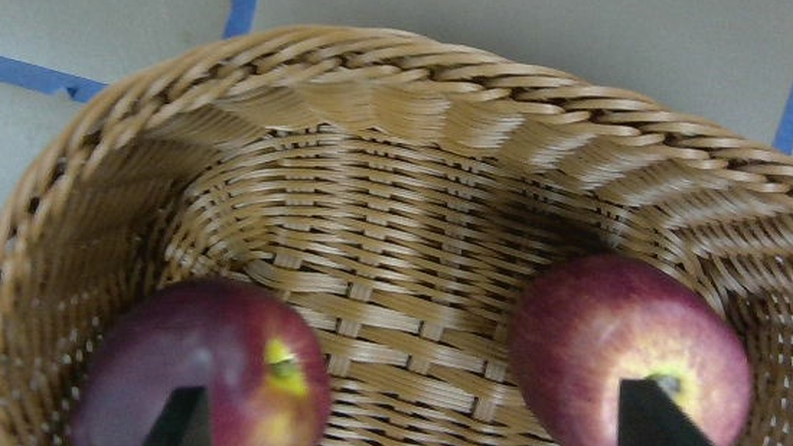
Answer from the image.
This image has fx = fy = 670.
Scanning the photo from its left edge to its right, does the centre come after or before the apple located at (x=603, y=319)?
Before
Which way should the apple be pushed to move it toward the nearest side edge of the photo, right or left?
Right
